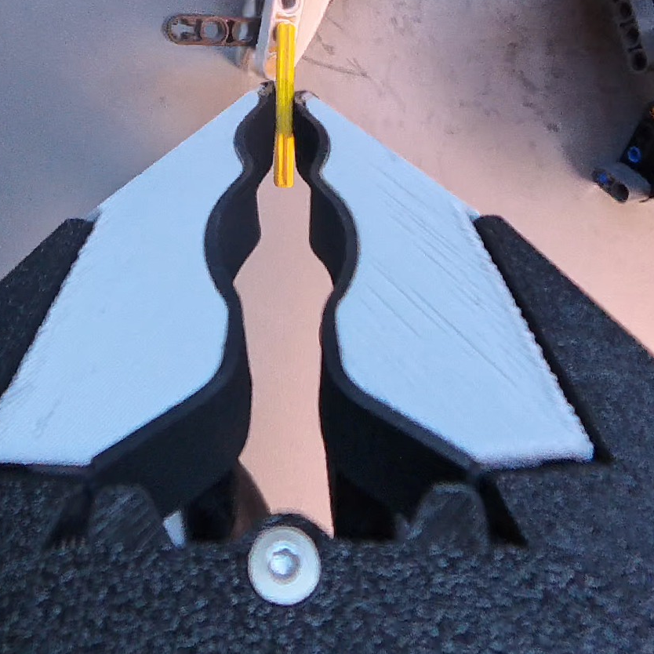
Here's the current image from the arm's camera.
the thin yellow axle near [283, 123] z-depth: 5.2 inches.
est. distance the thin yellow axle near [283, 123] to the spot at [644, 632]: 4.2 inches.
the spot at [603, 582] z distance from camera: 2.3 inches.
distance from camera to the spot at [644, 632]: 2.3 inches.
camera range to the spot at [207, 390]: 2.9 inches.
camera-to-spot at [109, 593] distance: 2.2 inches.
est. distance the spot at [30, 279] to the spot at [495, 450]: 2.4 inches.
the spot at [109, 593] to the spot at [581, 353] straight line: 2.2 inches.
